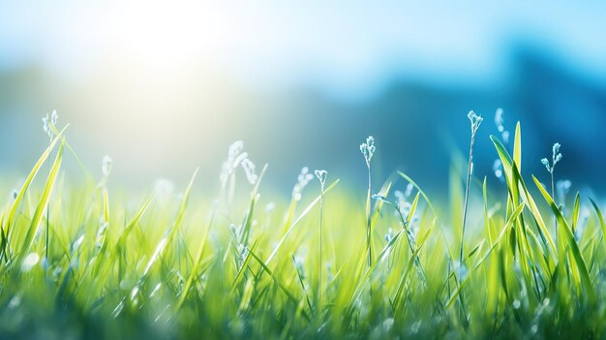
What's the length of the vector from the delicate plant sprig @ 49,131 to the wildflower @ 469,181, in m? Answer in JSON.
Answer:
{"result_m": 0.281}
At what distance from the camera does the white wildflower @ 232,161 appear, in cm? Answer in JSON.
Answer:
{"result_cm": 59.3}
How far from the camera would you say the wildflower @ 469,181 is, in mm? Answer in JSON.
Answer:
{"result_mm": 566}
